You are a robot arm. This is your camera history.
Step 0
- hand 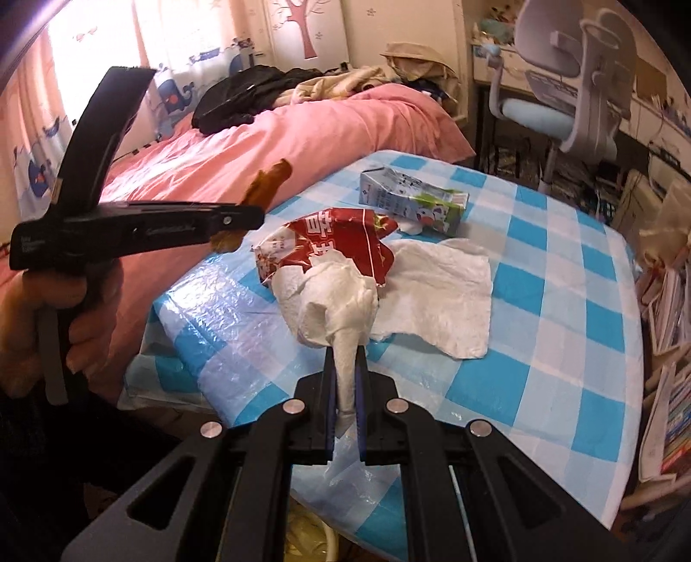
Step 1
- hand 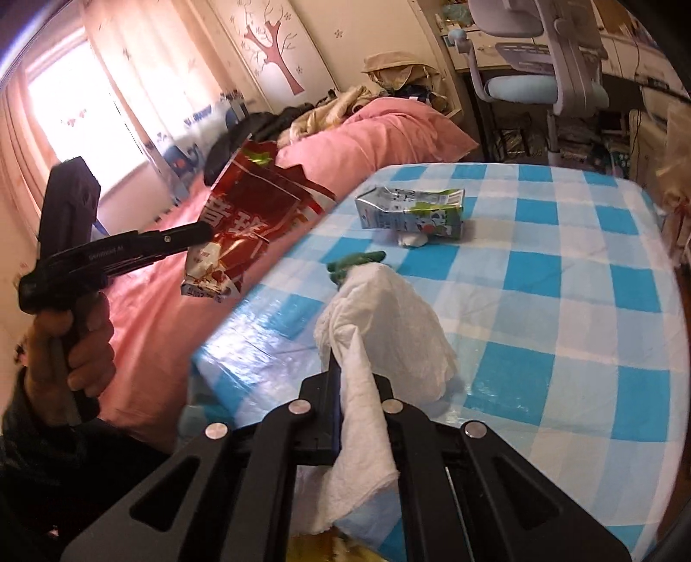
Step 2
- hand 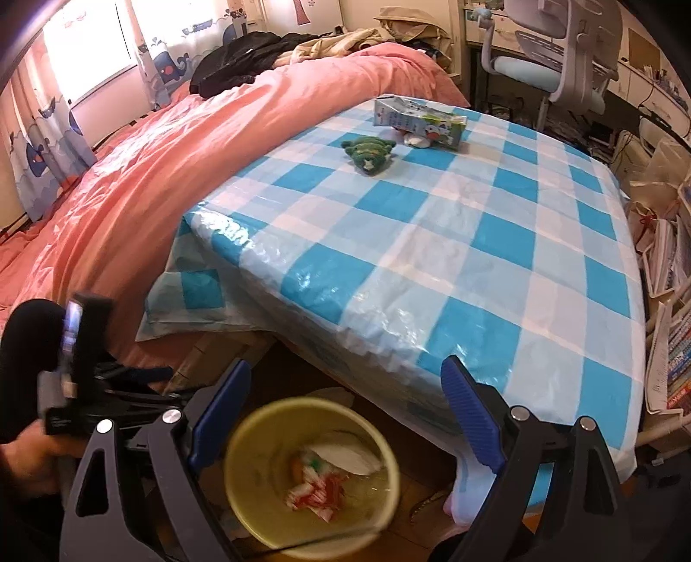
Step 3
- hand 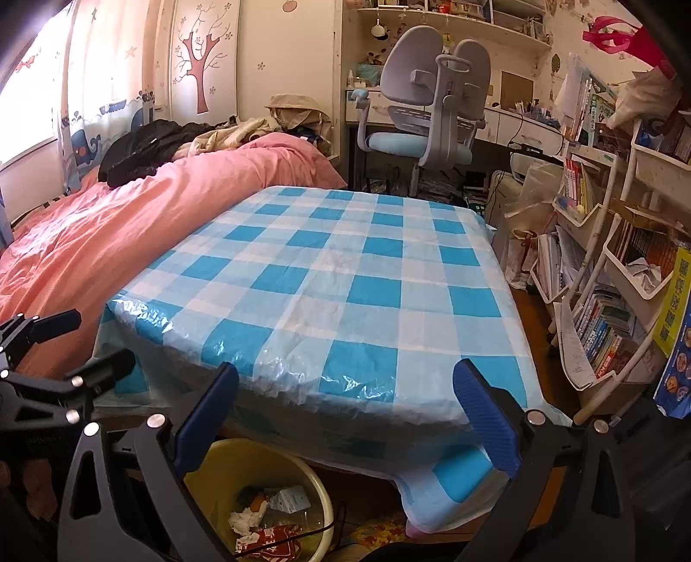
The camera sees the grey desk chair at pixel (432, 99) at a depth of 26.4 inches.
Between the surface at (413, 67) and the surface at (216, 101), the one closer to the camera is the surface at (413, 67).
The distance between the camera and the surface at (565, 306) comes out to 23.6 inches.
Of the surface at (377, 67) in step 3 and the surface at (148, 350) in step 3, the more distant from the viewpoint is the surface at (377, 67) in step 3.
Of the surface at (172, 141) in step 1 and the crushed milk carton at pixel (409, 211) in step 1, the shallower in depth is the crushed milk carton at pixel (409, 211) in step 1.
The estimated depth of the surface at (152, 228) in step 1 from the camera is 44.0 inches.
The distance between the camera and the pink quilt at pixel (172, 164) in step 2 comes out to 11.3 inches.
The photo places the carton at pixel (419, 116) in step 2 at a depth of 11.0 inches.
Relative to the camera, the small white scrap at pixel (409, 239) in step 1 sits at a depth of 11.5 inches.
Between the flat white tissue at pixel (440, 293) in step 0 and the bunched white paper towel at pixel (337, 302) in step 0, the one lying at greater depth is the flat white tissue.
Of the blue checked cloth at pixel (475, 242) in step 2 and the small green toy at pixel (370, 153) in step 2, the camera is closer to the blue checked cloth.
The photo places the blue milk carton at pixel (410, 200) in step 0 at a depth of 10.7 inches.
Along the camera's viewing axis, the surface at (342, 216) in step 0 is 9.3 inches out.
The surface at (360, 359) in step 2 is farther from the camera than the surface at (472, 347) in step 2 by 1.3 inches.
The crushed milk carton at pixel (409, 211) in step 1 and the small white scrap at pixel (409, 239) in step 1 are 1.3 inches apart.
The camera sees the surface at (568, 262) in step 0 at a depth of 9.2 inches.
